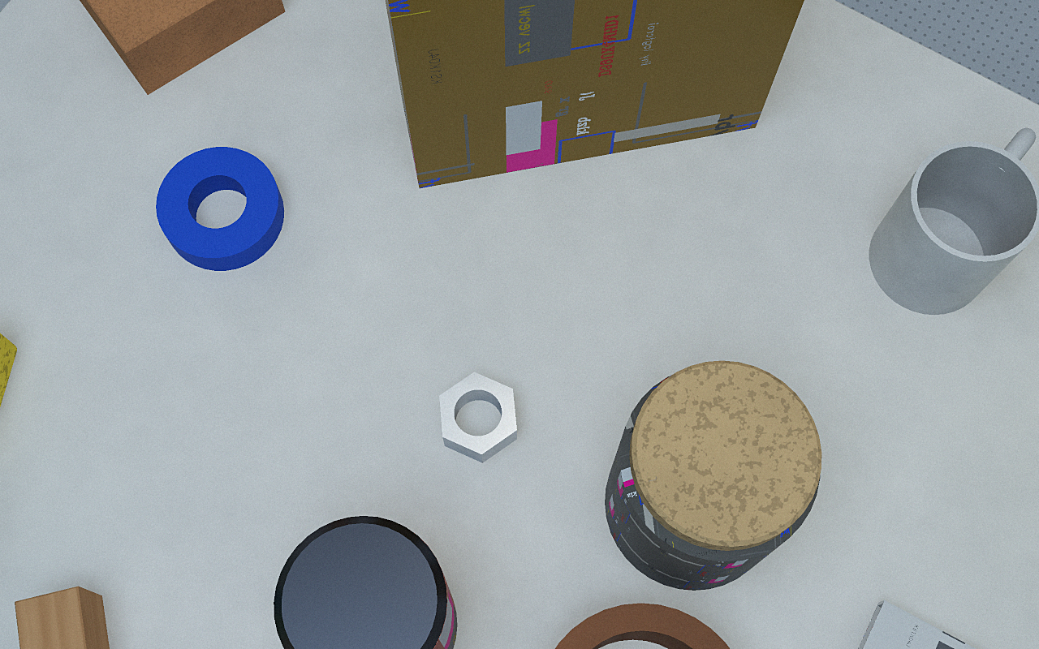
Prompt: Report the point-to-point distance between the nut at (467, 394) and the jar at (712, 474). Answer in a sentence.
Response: The real-world distance between the nut at (467, 394) and the jar at (712, 474) is approximately 16.8 cm.

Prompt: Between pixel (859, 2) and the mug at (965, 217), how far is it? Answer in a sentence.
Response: The actual distance between the mug at (965, 217) and pixel (859, 2) is close to 95.0 cm.

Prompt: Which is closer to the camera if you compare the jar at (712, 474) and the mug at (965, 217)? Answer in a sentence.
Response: In the depth comparison of the jar at (712, 474) and the mug at (965, 217), the closer one is the jar.

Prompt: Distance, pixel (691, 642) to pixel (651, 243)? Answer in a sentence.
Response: A string stretched from pixel (691, 642) to pixel (651, 243) would measure 22.7 cm.

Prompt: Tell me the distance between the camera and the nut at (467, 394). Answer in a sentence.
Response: The camera is separated from the nut at (467, 394) by 66.5 cm.

